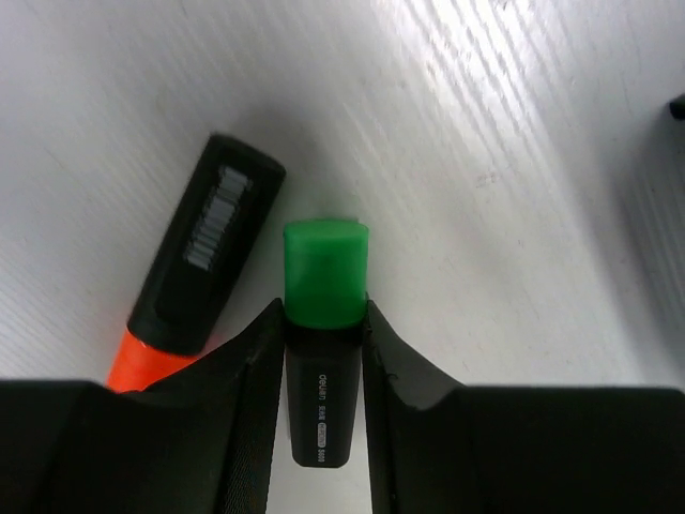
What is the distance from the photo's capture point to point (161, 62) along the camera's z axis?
115 millimetres

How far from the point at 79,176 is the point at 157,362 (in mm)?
65

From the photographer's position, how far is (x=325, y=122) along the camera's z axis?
121mm

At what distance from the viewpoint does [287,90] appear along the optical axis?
4.62 inches

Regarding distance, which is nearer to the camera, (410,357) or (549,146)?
(410,357)

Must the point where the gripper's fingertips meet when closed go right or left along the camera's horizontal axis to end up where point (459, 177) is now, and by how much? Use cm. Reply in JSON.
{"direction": "right", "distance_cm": 4.2}

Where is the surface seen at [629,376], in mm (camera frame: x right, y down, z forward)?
(113, 45, 164)

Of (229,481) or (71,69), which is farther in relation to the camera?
(71,69)

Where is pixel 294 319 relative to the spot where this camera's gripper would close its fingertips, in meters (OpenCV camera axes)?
(-0.009, 0.001, -0.018)

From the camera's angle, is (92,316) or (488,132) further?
(92,316)

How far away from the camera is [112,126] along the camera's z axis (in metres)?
0.122

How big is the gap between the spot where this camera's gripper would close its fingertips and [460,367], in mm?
59

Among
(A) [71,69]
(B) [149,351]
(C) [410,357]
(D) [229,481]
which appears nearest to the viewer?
(D) [229,481]

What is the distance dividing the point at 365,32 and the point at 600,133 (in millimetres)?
74

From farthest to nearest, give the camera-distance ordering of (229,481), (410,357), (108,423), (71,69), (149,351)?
1. (149,351)
2. (71,69)
3. (410,357)
4. (229,481)
5. (108,423)

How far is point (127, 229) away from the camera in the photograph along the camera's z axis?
0.450 ft

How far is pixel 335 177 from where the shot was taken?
0.129 meters

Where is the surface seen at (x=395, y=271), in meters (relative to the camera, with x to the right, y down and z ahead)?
(0.018, 0.003, 0.143)

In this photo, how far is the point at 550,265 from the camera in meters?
0.142

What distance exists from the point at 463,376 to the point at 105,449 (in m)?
0.147

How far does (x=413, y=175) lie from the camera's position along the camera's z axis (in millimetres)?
128

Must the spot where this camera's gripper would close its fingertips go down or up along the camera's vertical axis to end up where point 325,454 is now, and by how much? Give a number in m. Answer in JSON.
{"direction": "down", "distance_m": 0.054}

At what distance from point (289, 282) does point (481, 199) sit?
6.5cm

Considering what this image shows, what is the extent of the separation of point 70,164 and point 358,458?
16.0cm

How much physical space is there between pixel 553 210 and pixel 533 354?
0.058 meters

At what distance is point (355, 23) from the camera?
0.360ft

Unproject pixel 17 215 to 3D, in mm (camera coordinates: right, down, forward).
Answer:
(-106, -16, 135)
